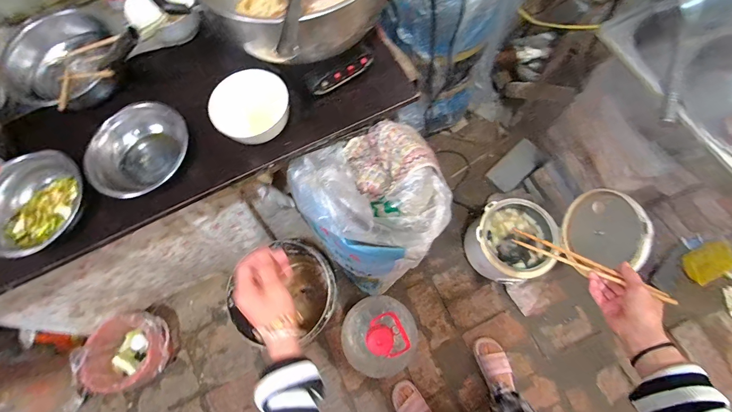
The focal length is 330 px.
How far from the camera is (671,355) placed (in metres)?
0.42

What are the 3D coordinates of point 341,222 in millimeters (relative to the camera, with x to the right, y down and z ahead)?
(-48, 32, 645)

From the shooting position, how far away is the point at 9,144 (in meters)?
0.61

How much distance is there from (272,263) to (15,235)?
1.678 feet

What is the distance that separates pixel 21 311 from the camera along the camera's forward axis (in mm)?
850

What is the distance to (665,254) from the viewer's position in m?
1.31

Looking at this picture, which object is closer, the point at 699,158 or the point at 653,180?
the point at 699,158

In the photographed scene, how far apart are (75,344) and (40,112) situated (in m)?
0.93

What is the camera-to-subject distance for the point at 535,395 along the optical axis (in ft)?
3.96

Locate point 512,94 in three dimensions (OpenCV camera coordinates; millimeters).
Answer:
(644, -489, 1433)

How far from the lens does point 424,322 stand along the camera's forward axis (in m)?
1.23

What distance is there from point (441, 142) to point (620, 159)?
650 mm

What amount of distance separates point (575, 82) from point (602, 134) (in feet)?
1.87

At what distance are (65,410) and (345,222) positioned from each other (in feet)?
4.15

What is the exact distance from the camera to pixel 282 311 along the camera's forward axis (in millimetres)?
391

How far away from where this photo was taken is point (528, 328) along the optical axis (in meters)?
1.24

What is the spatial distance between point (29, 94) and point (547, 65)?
166.9 cm

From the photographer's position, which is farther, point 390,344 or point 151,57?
point 390,344

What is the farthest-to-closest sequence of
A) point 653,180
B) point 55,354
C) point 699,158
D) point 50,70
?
point 55,354
point 653,180
point 699,158
point 50,70

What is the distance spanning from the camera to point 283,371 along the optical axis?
0.38 metres

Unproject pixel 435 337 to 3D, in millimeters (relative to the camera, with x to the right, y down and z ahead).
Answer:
(263, 497, 1226)

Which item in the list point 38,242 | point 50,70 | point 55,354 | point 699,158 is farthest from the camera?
point 55,354
